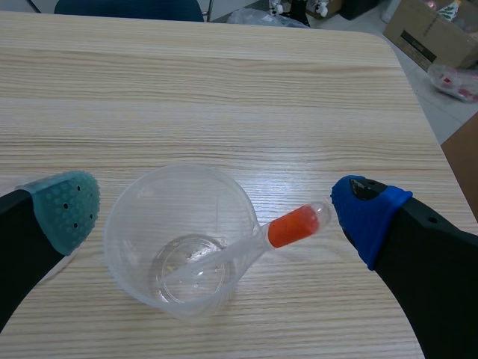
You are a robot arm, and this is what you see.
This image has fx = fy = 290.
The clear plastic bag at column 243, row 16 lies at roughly 1.448 m from the camera.
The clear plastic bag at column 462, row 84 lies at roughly 1.441 m from the camera.
